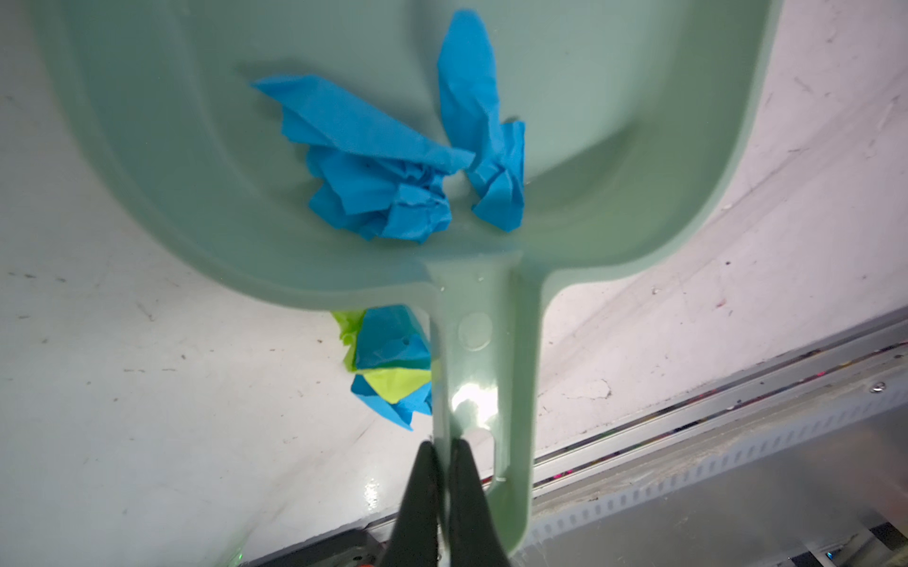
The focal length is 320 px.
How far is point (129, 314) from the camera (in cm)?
11.1
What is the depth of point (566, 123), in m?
0.103
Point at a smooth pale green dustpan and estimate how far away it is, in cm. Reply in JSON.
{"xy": [629, 81], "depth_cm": 10.1}
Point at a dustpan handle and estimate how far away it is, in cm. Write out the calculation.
Location: (487, 312)
Edge pixels: (433, 407), (534, 404)
Size in pixels = √((534 - 433)² + (407 - 404)²) = 101 px
Real size ≈ 2.8 cm
Depth = focal length · real size / size in pixels = 320 · 2.8 / 101 = 8.9 cm
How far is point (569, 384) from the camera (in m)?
0.174
